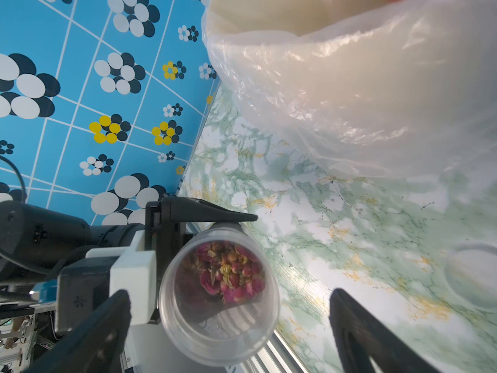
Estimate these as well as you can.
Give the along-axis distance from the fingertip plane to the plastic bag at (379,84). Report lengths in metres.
0.048
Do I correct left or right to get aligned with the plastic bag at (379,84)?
right
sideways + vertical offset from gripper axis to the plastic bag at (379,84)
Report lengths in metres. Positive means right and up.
0.074, 0.082
